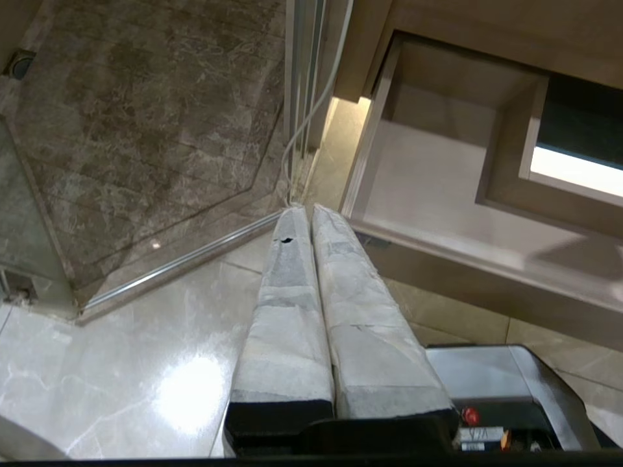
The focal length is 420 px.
the surface at <272, 213> z-depth: 35.6 inches
the surface at <176, 104> z distance from camera: 41.0 inches
depth reading for the surface at <109, 77>: 41.2 inches
the surface at <468, 126> range from camera: 33.3 inches
the surface at <279, 159> z-depth: 40.9 inches
